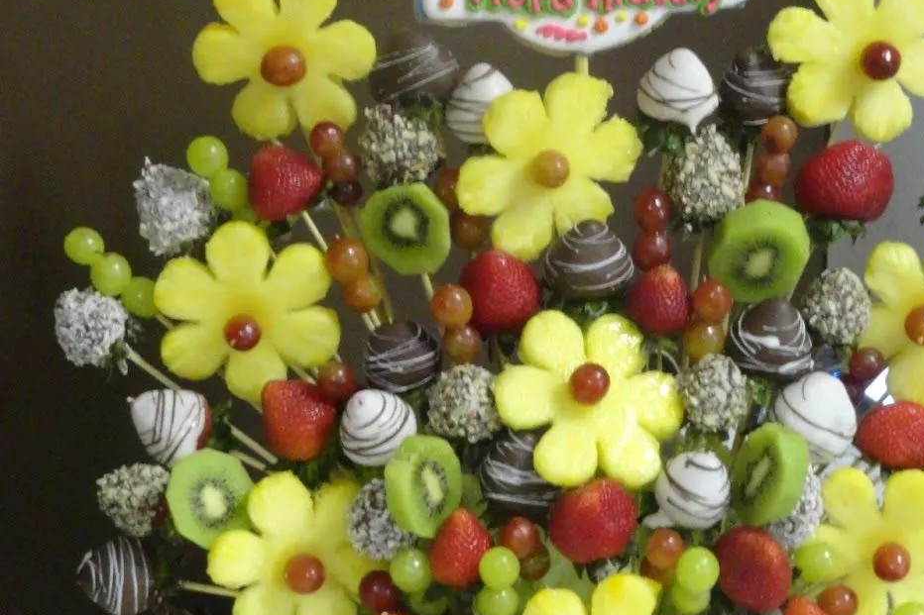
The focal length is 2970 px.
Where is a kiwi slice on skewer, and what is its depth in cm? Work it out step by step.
Pixel: (758, 251)
Edges: (721, 282), (800, 215)
Span in the image = sqrt((800 - 721)**2 + (282 - 215)**2) = 104 px
Real span ~ 5.0 cm
Depth = focal length * real span / span in the image = 2970 * 5.0 / 104 = 142.8 cm
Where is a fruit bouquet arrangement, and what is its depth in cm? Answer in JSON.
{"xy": [570, 363], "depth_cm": 141.0}
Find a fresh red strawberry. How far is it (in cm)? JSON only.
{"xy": [903, 435], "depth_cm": 145.1}
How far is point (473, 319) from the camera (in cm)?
143.0
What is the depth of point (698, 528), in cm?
141.9
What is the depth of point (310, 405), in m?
1.43
